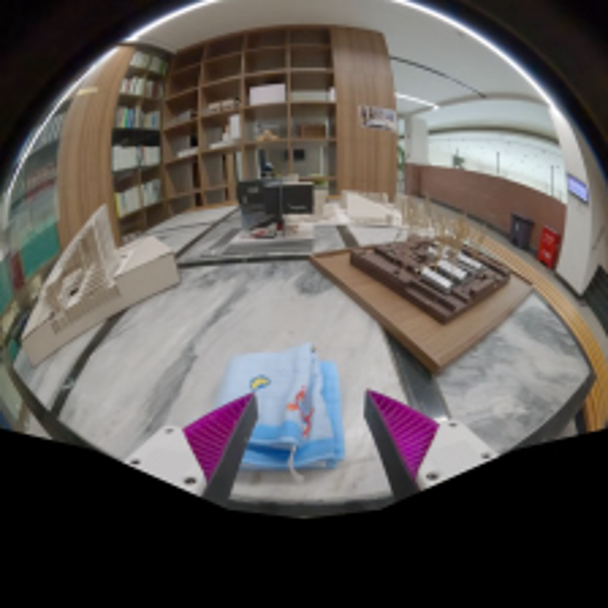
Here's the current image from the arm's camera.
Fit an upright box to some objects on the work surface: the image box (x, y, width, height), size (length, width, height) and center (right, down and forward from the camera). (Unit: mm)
- blue folded towel: [217, 345, 128, 125], [133, 126, 54], [-25, 110, 227] mm

